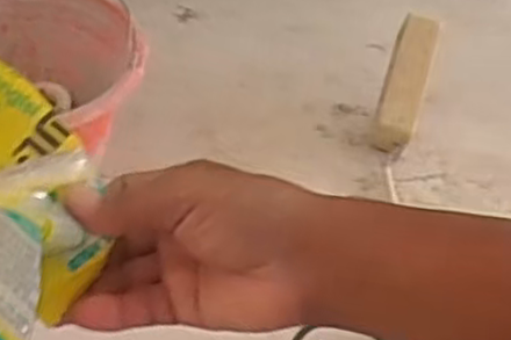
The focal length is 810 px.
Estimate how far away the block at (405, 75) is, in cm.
93.8
